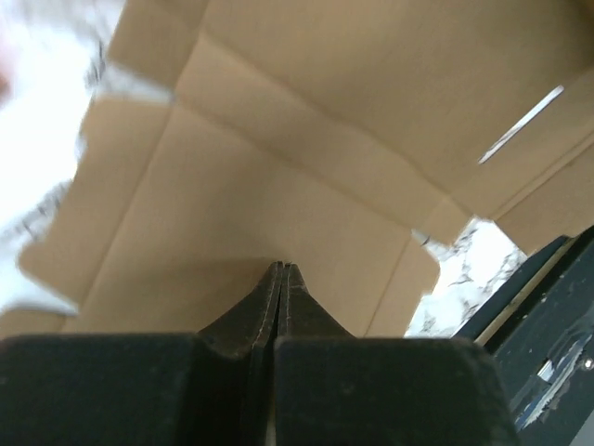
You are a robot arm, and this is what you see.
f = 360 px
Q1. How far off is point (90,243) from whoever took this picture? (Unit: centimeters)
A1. The range from the camera to point (90,243) is 12 centimeters.

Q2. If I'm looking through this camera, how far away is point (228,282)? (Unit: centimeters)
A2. The range from the camera to point (228,282) is 15 centimeters.

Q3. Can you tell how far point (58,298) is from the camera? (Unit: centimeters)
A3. The camera is separated from point (58,298) by 12 centimeters.

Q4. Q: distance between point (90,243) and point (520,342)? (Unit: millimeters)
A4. The vector from point (90,243) to point (520,342) has a length of 265 millimeters.

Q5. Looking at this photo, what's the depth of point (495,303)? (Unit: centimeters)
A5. The distance between the lens and point (495,303) is 23 centimeters.

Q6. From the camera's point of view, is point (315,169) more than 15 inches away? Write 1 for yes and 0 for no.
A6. 0

